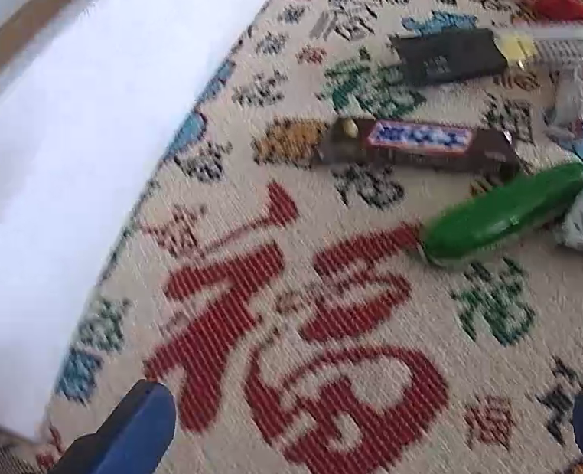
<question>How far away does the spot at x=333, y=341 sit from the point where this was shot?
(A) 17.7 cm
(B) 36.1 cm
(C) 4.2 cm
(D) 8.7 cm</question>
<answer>(A) 17.7 cm</answer>
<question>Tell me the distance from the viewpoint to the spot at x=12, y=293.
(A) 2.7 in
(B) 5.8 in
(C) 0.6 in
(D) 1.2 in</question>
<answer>(B) 5.8 in</answer>
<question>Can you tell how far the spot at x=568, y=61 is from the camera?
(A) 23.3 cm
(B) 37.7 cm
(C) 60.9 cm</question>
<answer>(A) 23.3 cm</answer>
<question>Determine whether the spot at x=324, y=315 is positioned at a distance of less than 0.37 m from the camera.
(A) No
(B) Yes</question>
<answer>(B) Yes</answer>
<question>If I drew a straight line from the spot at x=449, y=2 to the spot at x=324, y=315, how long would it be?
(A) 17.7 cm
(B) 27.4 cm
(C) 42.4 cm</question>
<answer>(B) 27.4 cm</answer>
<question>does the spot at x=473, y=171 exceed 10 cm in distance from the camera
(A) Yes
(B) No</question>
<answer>(A) Yes</answer>
